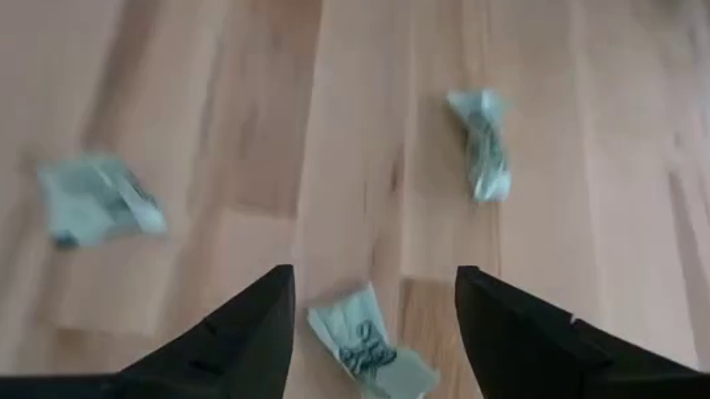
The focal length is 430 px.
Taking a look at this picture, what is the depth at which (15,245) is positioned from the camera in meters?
0.150

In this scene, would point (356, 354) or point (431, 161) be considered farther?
point (431, 161)

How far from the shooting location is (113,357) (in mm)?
145

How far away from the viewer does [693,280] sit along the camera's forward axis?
0.654 ft

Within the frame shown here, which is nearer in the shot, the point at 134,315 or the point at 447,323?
the point at 134,315

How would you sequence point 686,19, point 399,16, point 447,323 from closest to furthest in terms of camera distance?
1. point 447,323
2. point 399,16
3. point 686,19

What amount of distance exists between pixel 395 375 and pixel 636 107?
18.5 cm

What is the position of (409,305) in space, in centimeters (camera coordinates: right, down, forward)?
(2.1, 4.2, 17.1)

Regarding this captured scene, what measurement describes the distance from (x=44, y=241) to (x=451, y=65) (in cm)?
19.0

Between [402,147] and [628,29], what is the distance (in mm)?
156

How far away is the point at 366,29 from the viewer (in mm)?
209

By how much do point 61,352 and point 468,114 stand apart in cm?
19.0

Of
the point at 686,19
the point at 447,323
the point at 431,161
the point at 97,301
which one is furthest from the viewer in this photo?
the point at 686,19

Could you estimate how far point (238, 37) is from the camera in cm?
19.5

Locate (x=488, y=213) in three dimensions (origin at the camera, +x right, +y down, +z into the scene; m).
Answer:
(0.058, 0.006, 0.191)

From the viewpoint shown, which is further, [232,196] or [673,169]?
[673,169]

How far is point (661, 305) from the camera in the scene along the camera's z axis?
0.631 feet

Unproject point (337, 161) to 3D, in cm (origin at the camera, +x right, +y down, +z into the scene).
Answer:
(-0.8, -1.6, 18.5)

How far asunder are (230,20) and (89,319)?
0.139 metres

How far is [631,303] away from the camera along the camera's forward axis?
7.48 inches

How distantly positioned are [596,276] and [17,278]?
0.230 metres

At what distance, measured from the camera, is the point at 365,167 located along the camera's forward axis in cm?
18.6

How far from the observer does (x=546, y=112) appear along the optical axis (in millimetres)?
214
